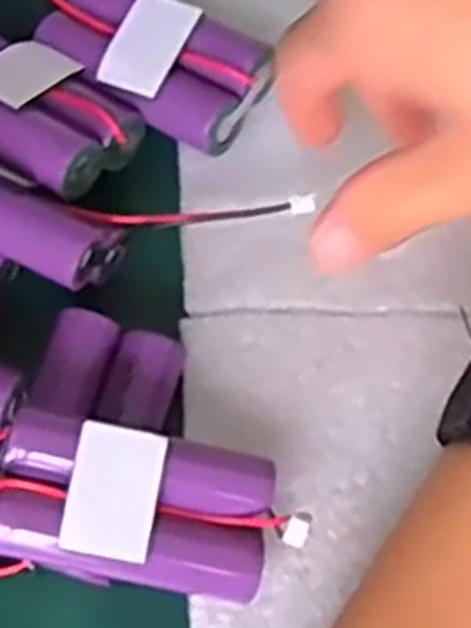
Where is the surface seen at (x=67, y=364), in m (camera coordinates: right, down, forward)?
(-0.044, 0.013, 0.284)

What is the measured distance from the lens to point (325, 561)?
277 millimetres

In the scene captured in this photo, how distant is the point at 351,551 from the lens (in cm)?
27.8

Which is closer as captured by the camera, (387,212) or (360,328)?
(387,212)

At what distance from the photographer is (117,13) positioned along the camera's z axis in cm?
31.6

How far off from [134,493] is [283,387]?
55 mm

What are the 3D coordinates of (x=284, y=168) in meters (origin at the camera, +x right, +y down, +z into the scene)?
(0.014, -0.041, 0.305)

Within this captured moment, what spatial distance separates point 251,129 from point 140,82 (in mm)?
34

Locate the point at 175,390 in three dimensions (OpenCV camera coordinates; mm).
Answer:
(-16, 21, 290)

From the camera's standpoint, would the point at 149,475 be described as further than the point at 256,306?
No

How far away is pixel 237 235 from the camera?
12.08 inches

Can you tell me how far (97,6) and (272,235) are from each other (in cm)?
8.6

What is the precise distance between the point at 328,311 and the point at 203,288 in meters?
0.04

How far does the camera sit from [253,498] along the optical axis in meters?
0.27

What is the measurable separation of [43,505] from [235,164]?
0.374 ft

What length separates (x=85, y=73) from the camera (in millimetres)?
312

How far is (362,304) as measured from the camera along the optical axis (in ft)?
0.98

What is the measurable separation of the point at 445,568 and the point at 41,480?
95 mm

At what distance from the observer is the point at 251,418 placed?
0.29 metres

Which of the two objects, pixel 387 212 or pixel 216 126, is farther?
pixel 216 126

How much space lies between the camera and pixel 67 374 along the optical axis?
28.3 cm
